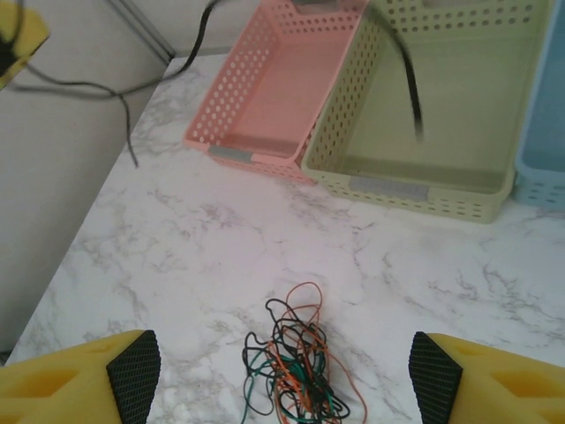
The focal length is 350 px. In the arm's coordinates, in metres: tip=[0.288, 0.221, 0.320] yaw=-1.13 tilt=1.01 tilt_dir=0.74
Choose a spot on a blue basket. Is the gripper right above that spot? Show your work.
Blue basket: pixel (540, 159)
Where the gripper would land: (416, 386)
Gap right in the image ≈ 0.163 m
Gap up in the image ≈ 0.215 m
Image right, in the arm's axes = (cos(yaw), sin(yaw)) = (cos(-1.13), sin(-1.13)) = (0.427, -0.904)
Image up, in the arm's axes = (-sin(yaw), cos(yaw)) = (0.904, 0.427)
Move = gap right × image right + gap up × image up = 0.163 × (0.427, -0.904) + 0.215 × (0.904, 0.427) = (0.264, -0.056) m
Goal = tip + move = (0.288, 0.221) + (0.264, -0.056) = (0.552, 0.165) m
Length of the move = √(0.264² + (-0.056)²) = 0.270 m
Lined up (within 0.02 m)? 0.270 ≥ 0.02, so no
